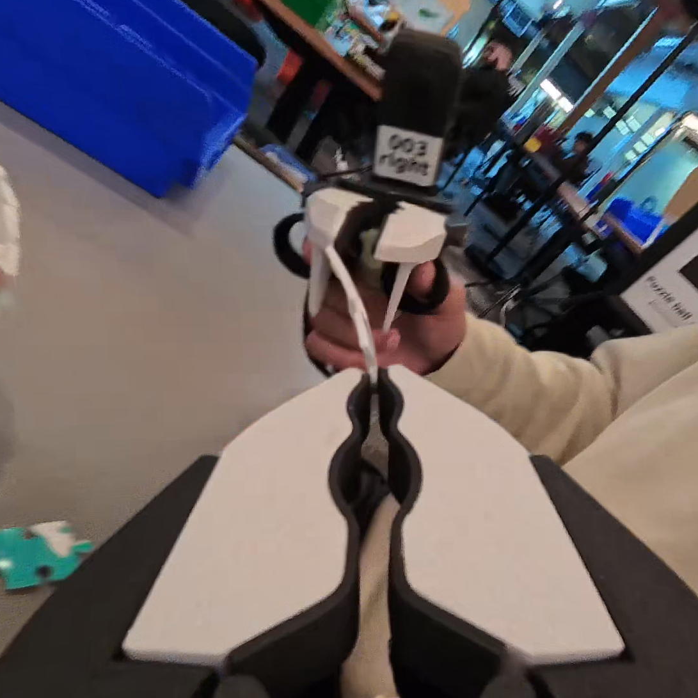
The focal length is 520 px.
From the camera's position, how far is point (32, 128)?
450 millimetres

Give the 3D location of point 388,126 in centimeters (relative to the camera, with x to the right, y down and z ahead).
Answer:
(2.5, -13.0, 32.8)

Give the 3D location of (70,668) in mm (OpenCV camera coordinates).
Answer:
(-33, 38, 59)

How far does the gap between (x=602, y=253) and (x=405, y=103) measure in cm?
289.9

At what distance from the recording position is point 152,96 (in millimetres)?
430

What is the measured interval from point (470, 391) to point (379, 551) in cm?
13.9

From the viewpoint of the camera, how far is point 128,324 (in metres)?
0.344

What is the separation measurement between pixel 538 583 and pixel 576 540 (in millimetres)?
11

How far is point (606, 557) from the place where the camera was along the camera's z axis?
0.228 feet

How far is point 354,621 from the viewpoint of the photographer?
0.069 metres

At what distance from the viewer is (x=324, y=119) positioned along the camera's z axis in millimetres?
2677

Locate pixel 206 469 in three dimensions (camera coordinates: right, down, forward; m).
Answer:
(-0.025, 0.022, 0.092)

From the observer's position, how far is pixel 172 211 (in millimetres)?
483

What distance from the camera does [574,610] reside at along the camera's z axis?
62mm

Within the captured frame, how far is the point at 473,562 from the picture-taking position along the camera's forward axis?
7.0cm
